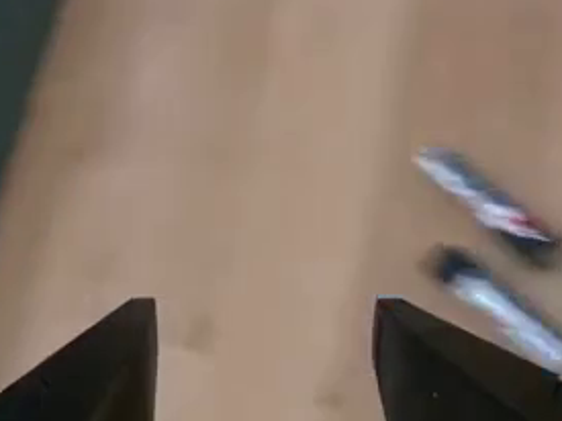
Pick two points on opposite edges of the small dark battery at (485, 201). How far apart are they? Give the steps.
Real span ~ 4.5 cm
Endpoints: (423, 150), (557, 261)
Span in pixels = sqrt((557 - 423)**2 + (261 - 150)**2) = 174 px
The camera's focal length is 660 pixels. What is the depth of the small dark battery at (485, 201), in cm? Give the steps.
Distance = focal length * real span / span in pixels = 660 * 4.5 / 174 = 17.1 cm
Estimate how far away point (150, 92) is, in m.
0.266
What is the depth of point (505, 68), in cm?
18.7
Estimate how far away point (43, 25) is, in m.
0.310
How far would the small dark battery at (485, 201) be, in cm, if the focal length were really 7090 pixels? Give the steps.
Distance = focal length * real span / span in pixels = 7090 * 4.5 / 174 = 183.4 cm
